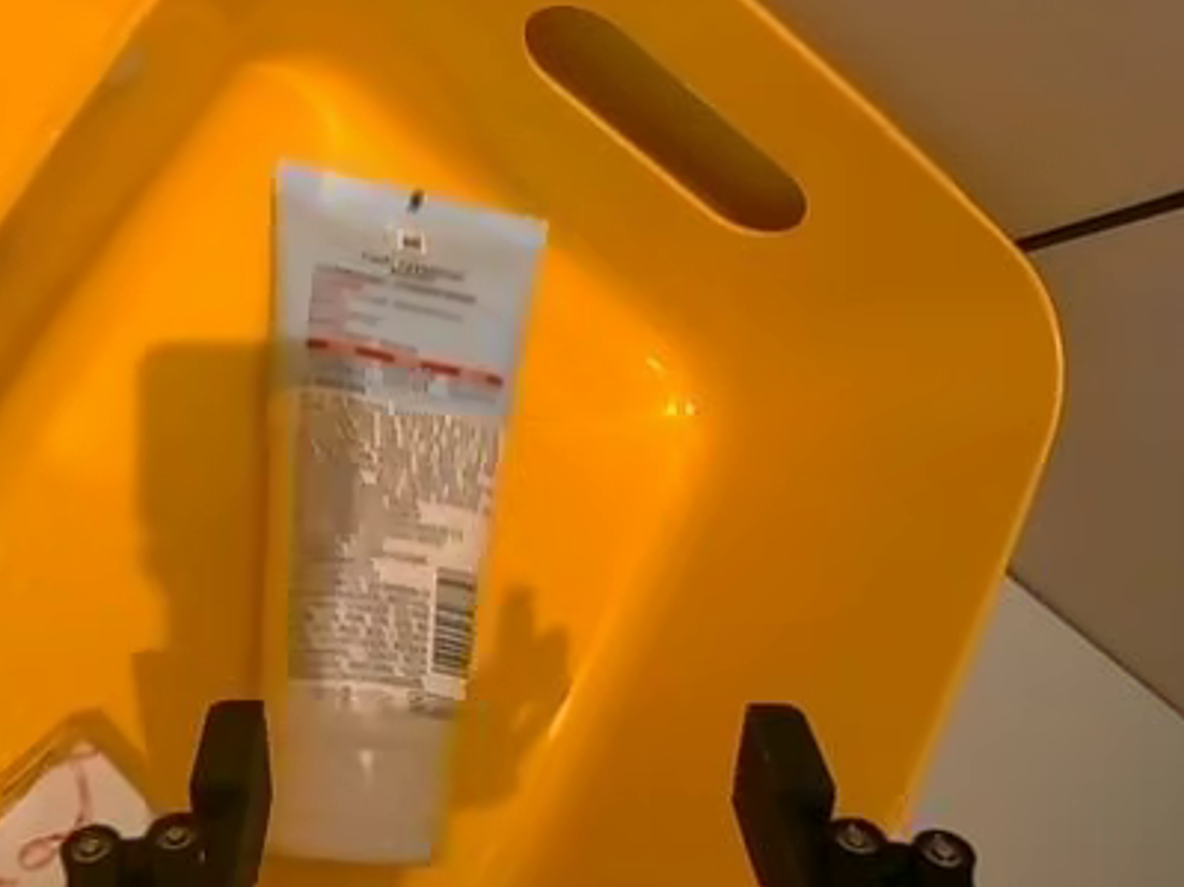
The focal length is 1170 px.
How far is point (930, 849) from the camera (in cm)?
14.6
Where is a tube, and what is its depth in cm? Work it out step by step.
Location: (381, 511)
Edges: (317, 857), (412, 191)
Size in the image = √((412 − 317)² + (857 − 191)²) = 673 px
Actual size ≈ 16.8 cm
Depth = focal length × actual size ÷ size in the image = 1170 × 16.8 ÷ 673 = 29.2 cm
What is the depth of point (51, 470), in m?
0.287
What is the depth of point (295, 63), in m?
0.302
